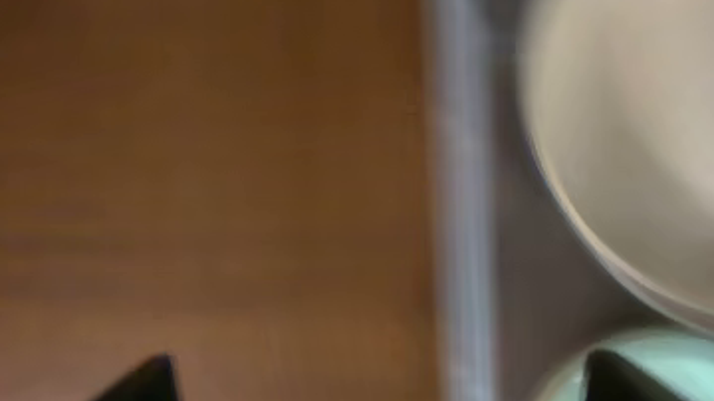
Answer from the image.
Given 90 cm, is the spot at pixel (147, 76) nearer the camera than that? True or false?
true
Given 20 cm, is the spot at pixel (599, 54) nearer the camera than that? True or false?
false
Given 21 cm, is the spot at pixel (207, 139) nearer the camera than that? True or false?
false
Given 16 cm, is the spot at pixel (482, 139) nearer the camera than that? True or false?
false
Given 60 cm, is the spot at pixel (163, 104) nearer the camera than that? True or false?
true
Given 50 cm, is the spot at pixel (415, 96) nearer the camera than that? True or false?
true
